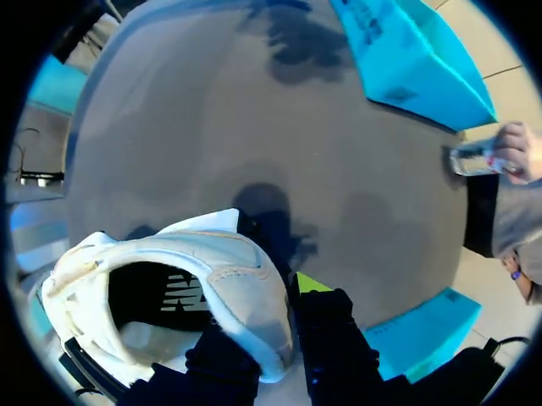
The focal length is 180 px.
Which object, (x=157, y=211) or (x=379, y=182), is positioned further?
(x=379, y=182)

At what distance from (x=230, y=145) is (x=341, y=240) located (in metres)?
0.189

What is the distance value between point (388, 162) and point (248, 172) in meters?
0.201

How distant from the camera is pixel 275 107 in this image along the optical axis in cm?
20.2

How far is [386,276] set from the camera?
24.8 cm

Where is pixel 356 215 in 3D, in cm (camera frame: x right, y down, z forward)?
(9.9, 1.0, 22.9)

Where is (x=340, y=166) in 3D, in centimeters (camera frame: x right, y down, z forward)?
(7.4, -5.4, 21.9)

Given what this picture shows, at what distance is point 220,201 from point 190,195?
42 mm

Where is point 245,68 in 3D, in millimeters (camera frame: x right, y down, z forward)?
(-54, -198, 191)

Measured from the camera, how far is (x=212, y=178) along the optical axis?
20.3 cm

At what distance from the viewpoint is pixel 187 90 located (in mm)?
185

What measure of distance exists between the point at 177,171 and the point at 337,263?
0.814 ft

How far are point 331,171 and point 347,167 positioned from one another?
25 millimetres

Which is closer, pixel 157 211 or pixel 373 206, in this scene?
pixel 157 211

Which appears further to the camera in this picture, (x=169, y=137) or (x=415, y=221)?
(x=415, y=221)

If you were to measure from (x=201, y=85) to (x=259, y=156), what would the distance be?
0.141 m

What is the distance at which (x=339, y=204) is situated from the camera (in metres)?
0.224

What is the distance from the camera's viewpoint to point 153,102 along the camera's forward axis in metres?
0.179

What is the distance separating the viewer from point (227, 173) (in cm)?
20.5

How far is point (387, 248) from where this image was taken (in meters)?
0.242

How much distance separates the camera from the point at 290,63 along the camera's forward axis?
197mm
